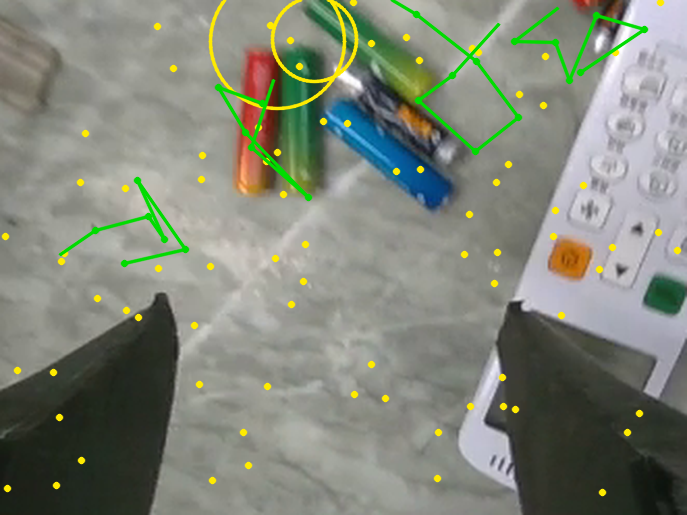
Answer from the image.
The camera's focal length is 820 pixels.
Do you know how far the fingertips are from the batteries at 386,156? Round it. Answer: 10 cm
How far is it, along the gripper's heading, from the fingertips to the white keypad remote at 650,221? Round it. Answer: 6 cm
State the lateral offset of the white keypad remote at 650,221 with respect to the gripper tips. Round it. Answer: right by 8 cm
